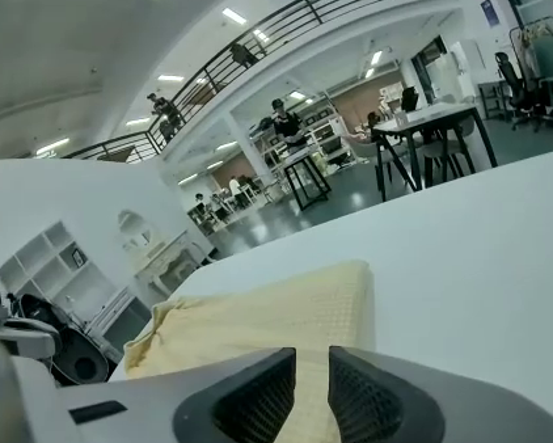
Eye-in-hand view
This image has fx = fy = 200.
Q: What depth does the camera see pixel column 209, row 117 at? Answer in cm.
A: approximately 466 centimeters
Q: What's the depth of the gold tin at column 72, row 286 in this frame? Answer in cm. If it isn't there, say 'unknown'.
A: unknown
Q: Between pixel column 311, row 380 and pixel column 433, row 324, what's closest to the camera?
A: pixel column 433, row 324
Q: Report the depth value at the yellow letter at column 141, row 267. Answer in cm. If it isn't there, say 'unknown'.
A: unknown
